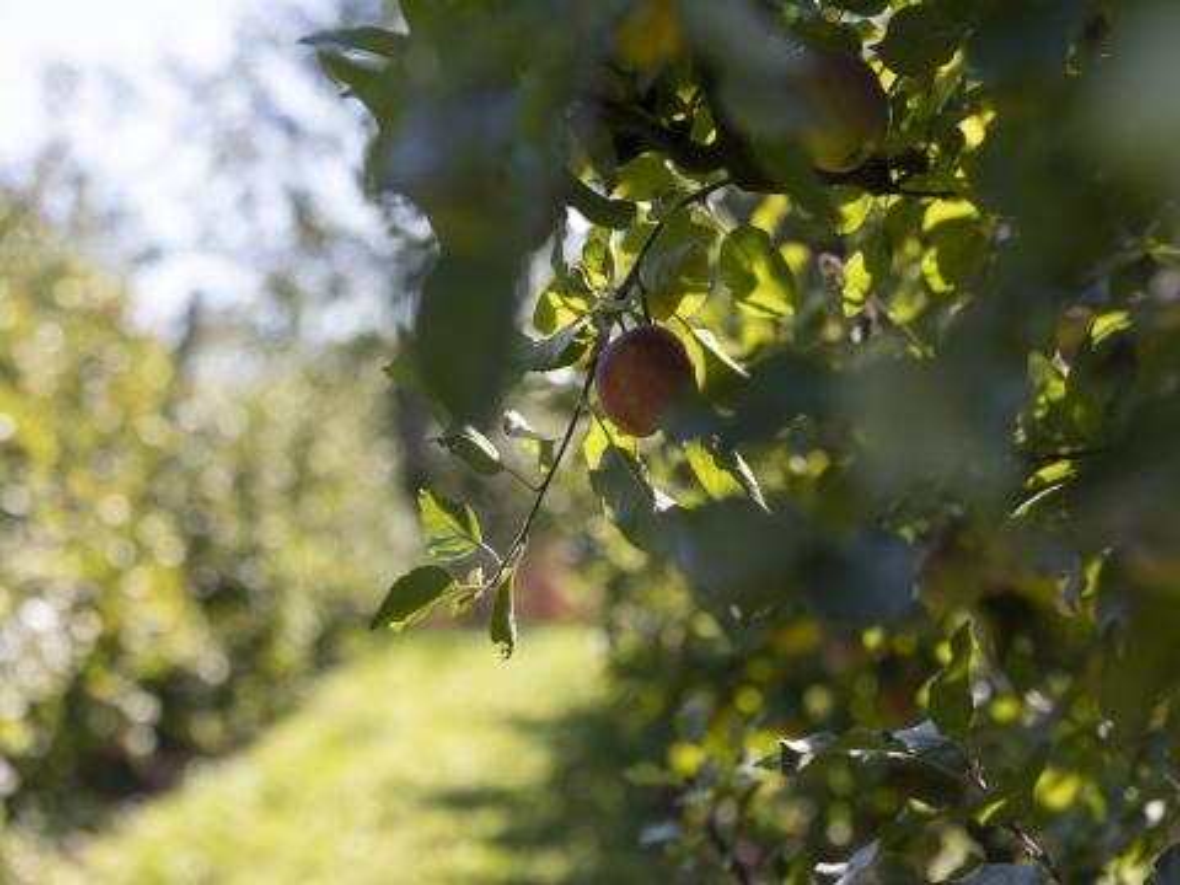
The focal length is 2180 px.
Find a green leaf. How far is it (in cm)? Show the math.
Location: (468, 333)
Opposite edges: (460, 421), (473, 256)
Apparent span = √((473 − 460)² + (421 − 256)²) = 166 px
Actual span ≈ 7.3 cm
Depth = focal length × actual span / apparent span = 2180 × 7.3 / 166 = 95.9 cm
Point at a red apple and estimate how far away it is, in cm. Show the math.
Location: (642, 379)
Opposite edges: (618, 426), (667, 330)
Apparent span = √((667 − 618)² + (426 − 330)²) = 108 px
Actual span ≈ 6.8 cm
Depth = focal length × actual span / apparent span = 2180 × 6.8 / 108 = 137.3 cm
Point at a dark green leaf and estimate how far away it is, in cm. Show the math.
Location: (955, 687)
Opposite edges: (947, 733), (964, 623)
Apparent span = √((964 − 947)² + (733 − 623)²) = 111 px
Actual span ≈ 8.1 cm
Depth = focal length × actual span / apparent span = 2180 × 8.1 / 111 = 159.1 cm
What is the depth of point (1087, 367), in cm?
144.0
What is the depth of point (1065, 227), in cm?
98.3
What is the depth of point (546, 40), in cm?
98.5
